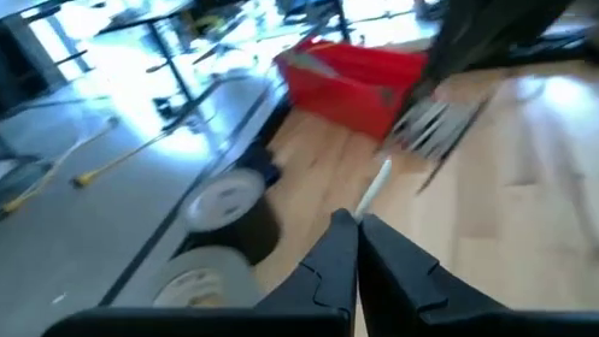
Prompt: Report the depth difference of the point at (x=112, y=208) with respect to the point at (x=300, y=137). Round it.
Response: Depth-wise, the point at (x=112, y=208) exceeds the point at (x=300, y=137) by 63 inches.

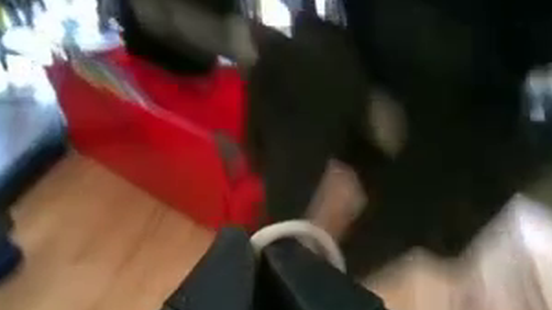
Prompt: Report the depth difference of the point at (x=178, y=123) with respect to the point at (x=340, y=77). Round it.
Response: Depth-wise, the point at (x=178, y=123) exceeds the point at (x=340, y=77) by 12 inches.

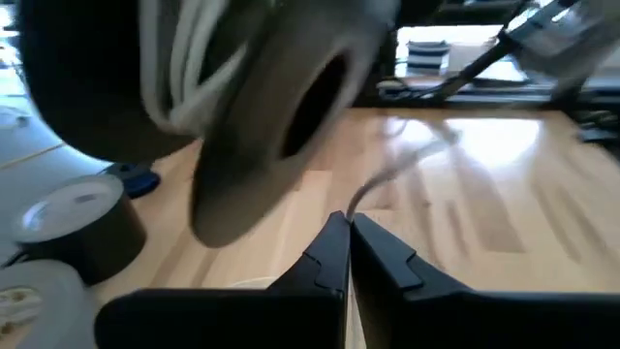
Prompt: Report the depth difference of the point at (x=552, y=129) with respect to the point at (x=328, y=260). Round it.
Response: Depth-wise, the point at (x=552, y=129) exceeds the point at (x=328, y=260) by 20 inches.

